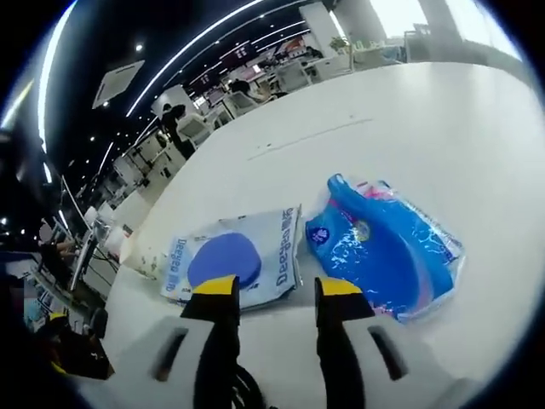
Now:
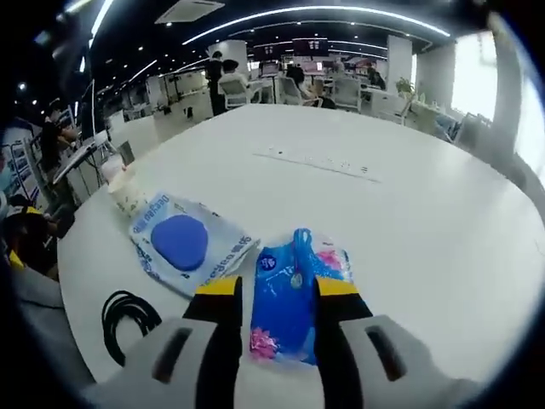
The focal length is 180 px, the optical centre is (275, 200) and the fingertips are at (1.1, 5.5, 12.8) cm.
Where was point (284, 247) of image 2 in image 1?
[325, 210]
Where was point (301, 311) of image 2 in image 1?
[392, 257]
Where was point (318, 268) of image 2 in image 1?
[375, 205]
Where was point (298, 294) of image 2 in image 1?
[375, 243]
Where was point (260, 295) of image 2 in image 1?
[333, 273]
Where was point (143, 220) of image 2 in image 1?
[172, 274]
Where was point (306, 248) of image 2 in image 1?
[350, 190]
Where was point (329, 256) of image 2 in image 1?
[371, 194]
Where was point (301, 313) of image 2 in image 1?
[394, 259]
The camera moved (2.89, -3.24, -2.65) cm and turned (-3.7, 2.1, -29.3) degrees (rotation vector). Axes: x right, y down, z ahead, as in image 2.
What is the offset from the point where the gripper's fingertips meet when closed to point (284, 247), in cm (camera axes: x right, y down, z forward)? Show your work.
In image 1: (325, 210)
Lens distortion: small
Corrected for the turn = (325, 210) rotated by (3.7, -2.1, 29.3) degrees = (310, 220)
Shift in y = 220 - 247 = -27 px
Pixels from centre = 220 - 200 = 20 px
Depth = (focal length * move down - pixels from centre * move ahead) / shift = (180 * (-3.24) - 20 * (-2.65)) / (-27) = (-583.2 - (-53)) / (-27) = -530.2 / (-27) = 19.6 cm
Right of the camera: about 1.0 cm
Down from the camera: about 5.3 cm
From the fingertips = (right, down, depth) - fingertips = (1.0, 5.3, 19.6) - (1.1, 5.5, 12.8) = (-0.1, -0.2, 6.8) cm
Between the fingers? no
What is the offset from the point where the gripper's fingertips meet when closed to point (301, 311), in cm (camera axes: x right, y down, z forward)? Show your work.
In image 1: (392, 257)
Lens distortion: too large to triangulate
Estimated depth: about 13.7 cm
Right of the camera: about 2.2 cm
Down from the camera: about 9.9 cm
From the fingertips = (right, down, depth) - fingertips = (2.2, 9.9, 13.7) - (1.1, 5.5, 12.8) = (1.1, 4.4, 0.9) cm
Between the fingers? no
